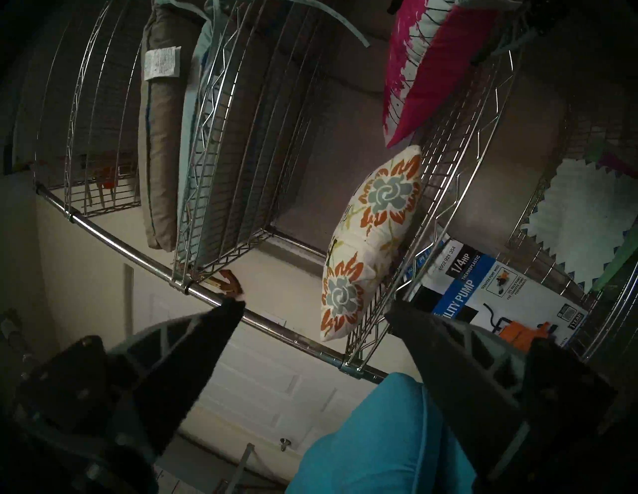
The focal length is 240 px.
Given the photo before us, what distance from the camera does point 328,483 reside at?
0.817 feet

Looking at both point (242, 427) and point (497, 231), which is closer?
point (497, 231)

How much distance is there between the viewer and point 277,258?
0.953 metres

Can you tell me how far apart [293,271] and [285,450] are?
48.48 inches

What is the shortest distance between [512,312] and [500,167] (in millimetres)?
548

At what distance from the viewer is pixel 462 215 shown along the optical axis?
2.481ft

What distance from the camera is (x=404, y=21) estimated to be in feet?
1.133

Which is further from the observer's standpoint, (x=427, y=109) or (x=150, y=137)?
(x=427, y=109)

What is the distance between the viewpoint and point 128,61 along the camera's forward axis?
534mm

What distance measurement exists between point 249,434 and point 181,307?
3.007 ft

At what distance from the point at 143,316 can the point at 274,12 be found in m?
1.565

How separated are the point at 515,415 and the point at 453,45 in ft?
1.611

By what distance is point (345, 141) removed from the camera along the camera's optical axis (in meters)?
0.847

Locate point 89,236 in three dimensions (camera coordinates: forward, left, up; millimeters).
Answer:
(1183, 1302, 47)

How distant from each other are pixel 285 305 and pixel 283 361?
1.098 feet

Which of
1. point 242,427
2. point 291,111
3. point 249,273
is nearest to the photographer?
point 291,111

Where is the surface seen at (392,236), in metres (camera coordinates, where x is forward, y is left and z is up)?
(0.366, -0.115, 0.014)

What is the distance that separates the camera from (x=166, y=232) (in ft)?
1.620

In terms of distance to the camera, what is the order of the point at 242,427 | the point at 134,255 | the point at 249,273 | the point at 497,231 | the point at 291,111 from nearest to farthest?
the point at 134,255 < the point at 291,111 < the point at 497,231 < the point at 249,273 < the point at 242,427

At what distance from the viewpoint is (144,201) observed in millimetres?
477

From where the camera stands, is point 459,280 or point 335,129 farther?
point 335,129

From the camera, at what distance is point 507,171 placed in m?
0.688

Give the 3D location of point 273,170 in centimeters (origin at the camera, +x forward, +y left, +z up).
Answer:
(67.9, 12.4, 21.3)
